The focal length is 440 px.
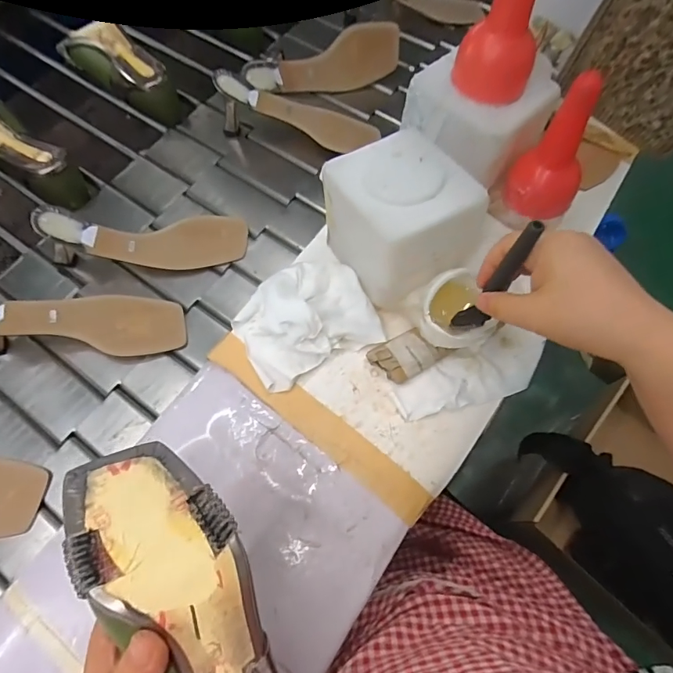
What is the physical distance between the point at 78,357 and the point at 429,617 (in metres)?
0.45

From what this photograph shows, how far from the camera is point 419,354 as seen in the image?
42.1 cm

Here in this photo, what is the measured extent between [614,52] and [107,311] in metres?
0.65

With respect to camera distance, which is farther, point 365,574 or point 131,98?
point 131,98

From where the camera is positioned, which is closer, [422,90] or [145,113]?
[422,90]

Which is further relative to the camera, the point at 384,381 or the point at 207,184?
the point at 207,184

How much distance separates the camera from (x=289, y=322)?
0.41 meters

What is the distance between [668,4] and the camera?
1.457ft

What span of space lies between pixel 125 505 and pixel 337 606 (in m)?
0.20

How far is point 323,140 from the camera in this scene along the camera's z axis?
1.946 feet

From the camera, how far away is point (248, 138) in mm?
634

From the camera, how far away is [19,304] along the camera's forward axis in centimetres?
46.5

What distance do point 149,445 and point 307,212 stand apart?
378 millimetres

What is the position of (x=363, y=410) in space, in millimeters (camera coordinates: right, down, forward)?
(25, 70, 414)

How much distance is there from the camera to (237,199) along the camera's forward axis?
0.58 metres

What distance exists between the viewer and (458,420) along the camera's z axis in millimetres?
414

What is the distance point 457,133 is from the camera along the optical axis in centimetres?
43.5

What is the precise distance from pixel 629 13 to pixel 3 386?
790mm

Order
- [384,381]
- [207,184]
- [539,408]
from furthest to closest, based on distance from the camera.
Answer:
[539,408] > [207,184] > [384,381]

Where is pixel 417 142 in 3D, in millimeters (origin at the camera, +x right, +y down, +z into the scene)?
(73, -176, 398)

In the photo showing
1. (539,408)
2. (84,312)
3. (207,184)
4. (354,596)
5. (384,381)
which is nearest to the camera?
(354,596)

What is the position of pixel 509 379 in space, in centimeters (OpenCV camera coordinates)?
(16.8, 4.2, 42.7)

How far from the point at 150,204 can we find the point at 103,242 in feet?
0.32
